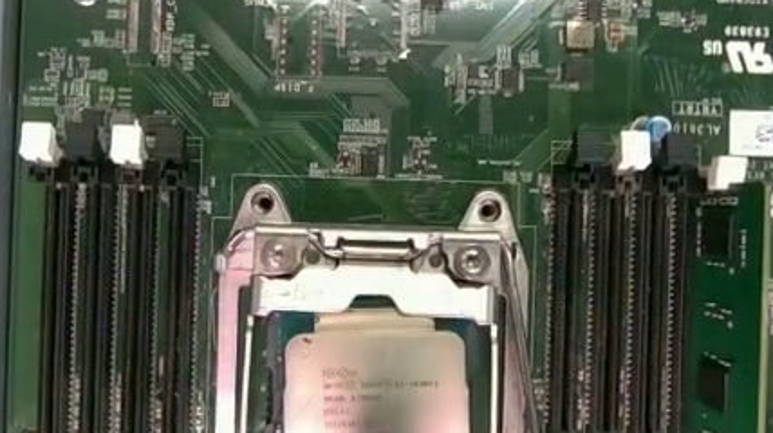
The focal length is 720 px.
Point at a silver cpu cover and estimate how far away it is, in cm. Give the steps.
Position in the image: (374, 390)
Edge pixels: (215, 370), (528, 370)
Apparent size = 528 − 215 = 313 px
True size ≈ 7.6 cm
Distance = focal length × true size ÷ apparent size = 720 × 7.6 ÷ 313 = 17.5 cm
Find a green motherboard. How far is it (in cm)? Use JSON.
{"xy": [371, 29], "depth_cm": 17.9}
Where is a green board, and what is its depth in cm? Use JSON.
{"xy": [309, 74], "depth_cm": 17.8}
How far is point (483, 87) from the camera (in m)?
0.178
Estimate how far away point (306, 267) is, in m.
0.172
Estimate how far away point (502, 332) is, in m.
0.175
